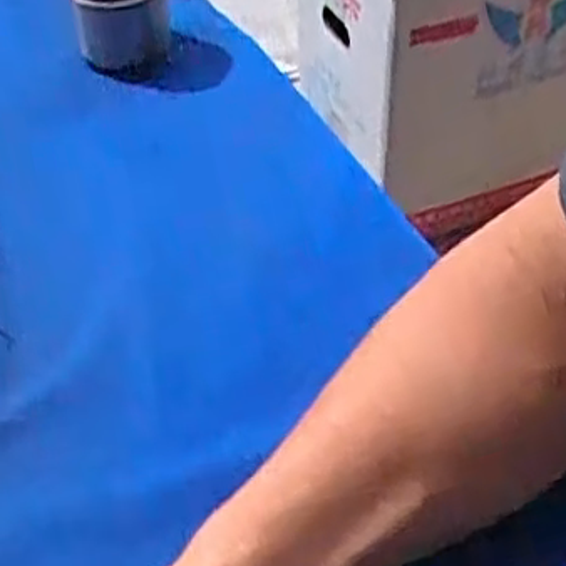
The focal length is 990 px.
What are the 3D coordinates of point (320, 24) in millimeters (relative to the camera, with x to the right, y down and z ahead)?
(49, -345, 1351)

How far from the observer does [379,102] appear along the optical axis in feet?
4.14

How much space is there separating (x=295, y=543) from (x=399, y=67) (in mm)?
944

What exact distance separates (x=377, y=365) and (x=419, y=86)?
87.9 centimetres

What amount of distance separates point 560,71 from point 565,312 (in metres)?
0.93

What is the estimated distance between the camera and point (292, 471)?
35.1 cm

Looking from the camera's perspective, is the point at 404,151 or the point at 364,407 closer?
the point at 364,407

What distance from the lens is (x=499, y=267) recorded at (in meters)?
0.40

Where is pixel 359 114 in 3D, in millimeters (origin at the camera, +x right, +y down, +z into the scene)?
(94, -209, 1256)

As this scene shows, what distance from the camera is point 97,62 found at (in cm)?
62.9

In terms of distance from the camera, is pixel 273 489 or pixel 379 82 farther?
pixel 379 82

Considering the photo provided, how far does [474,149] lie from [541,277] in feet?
3.06

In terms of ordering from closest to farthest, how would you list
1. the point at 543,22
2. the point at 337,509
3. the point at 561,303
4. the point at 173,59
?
the point at 337,509 < the point at 561,303 < the point at 173,59 < the point at 543,22

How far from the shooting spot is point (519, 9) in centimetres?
117.1

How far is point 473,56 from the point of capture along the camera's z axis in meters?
1.19

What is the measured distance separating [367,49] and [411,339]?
0.91m

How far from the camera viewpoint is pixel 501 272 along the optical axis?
39.9cm

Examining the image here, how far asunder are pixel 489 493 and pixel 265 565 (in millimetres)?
112

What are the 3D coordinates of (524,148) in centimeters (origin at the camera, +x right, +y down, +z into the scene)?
(31.6, -17.5, 133.2)

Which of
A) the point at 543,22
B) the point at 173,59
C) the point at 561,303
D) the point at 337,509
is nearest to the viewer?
the point at 337,509

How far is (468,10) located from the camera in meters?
1.16

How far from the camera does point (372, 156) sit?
1306mm
